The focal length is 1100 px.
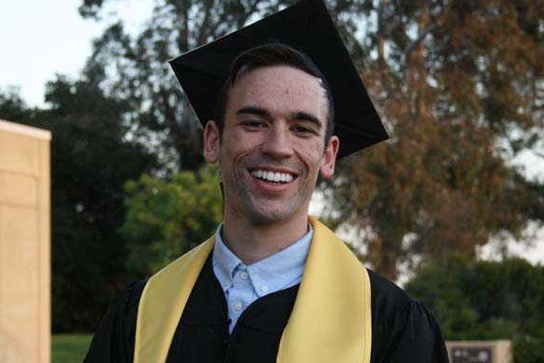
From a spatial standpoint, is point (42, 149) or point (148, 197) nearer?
point (42, 149)

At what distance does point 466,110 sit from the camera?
30.6 metres

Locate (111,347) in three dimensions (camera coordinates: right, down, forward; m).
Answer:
(-0.43, 0.45, 2.98)

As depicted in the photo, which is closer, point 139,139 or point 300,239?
point 300,239

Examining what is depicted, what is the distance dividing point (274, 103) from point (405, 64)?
28.0 meters

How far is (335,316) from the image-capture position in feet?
9.20

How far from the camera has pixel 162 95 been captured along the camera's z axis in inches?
1232

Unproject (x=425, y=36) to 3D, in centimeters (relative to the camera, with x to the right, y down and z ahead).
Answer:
(433, -409, 3113)

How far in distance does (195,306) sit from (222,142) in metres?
0.44

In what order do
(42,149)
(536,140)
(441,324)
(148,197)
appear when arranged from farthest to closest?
1. (536,140)
2. (148,197)
3. (441,324)
4. (42,149)

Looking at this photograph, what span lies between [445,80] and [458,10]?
1.93 metres

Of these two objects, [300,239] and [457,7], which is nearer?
[300,239]

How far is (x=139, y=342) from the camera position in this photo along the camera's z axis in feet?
9.53

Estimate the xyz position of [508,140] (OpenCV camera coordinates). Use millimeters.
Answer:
(8016, -1387, 37540)

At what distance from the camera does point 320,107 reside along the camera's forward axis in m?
2.93

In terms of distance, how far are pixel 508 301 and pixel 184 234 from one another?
26.2 ft

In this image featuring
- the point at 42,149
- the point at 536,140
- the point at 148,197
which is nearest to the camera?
the point at 42,149

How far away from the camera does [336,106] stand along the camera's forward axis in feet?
11.1

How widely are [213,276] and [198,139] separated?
92.3 ft

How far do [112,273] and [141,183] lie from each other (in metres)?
6.92

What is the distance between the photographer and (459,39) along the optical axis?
97.9ft

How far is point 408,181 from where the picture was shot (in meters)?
27.4

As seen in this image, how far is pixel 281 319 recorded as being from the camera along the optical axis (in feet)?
9.28
